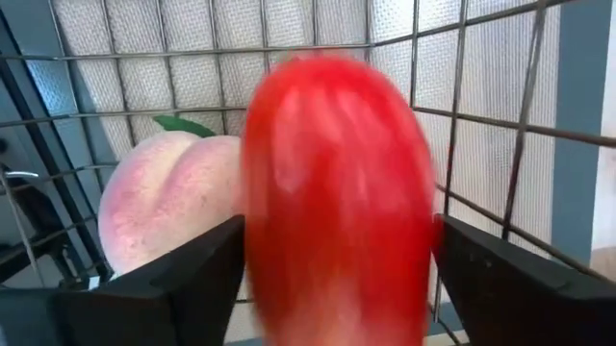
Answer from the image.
To set a cup at the far left of the pair in the image, next to which object should it go, the red fruit @ x=331, y=192 or the peach?
The peach.
Suppose the red fruit @ x=331, y=192 stays put and the peach is blown toward it. Would the peach drift to the right in the photo?
Yes.
